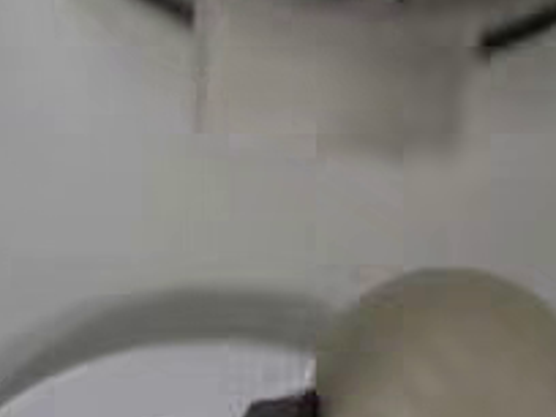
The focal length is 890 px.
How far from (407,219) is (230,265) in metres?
0.10

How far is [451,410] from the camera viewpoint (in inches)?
7.90

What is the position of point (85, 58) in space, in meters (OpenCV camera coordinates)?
(-0.098, -0.078, 0.487)

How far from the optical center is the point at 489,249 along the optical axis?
1.629ft

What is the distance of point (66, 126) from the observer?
1.582ft

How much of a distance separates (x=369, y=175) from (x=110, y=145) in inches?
5.43

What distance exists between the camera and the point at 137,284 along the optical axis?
0.48 m

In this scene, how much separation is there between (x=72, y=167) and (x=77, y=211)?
2.3cm

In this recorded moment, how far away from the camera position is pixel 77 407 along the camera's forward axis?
46.2cm

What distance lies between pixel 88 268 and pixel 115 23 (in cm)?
13.0

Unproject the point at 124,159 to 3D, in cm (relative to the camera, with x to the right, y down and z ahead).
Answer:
(-7.8, -2.6, 48.2)

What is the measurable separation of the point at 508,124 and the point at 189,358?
0.22m

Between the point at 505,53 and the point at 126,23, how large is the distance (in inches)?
8.37

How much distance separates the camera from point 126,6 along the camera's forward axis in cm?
49.3

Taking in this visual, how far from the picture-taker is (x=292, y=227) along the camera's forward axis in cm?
48.7

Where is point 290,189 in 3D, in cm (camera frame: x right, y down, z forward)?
(0.8, -1.0, 48.9)

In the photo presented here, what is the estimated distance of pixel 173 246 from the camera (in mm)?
480

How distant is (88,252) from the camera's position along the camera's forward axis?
47.6 centimetres
